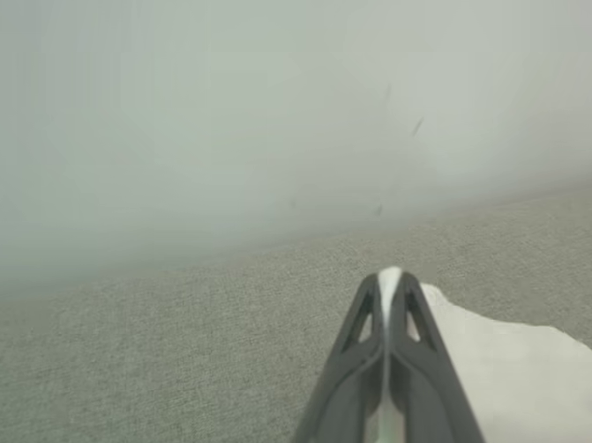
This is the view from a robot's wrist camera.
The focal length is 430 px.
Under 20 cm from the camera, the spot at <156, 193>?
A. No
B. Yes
A. No
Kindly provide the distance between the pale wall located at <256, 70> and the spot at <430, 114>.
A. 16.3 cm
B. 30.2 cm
A. 16.3 cm
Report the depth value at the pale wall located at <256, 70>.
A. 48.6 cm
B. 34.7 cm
B. 34.7 cm
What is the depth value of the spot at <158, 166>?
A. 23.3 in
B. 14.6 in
B. 14.6 in
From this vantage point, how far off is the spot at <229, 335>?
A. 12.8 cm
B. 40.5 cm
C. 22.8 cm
C. 22.8 cm
